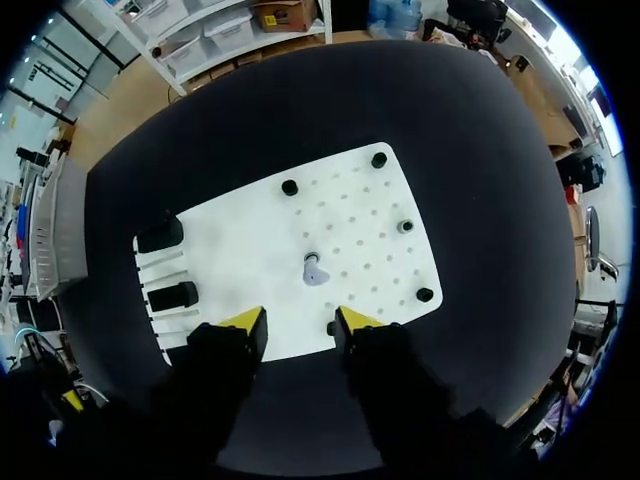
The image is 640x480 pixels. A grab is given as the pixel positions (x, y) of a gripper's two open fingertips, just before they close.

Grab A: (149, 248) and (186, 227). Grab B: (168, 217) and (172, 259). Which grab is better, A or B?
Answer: B

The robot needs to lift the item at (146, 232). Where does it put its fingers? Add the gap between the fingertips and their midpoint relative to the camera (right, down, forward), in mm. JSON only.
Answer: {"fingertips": [[163, 217], [170, 260]], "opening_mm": 45, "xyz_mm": [-140, 5, 176]}

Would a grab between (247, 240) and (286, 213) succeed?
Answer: No

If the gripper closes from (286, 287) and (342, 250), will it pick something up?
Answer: Yes

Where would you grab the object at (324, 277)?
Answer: [[292, 280], [335, 255]]

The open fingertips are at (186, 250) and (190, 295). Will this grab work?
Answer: No

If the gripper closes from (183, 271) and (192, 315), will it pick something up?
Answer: Yes

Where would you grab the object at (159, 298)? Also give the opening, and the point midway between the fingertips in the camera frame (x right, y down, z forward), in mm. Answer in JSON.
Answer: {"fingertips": [[173, 274], [185, 317]], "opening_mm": 43, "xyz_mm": [-124, 61, 171]}

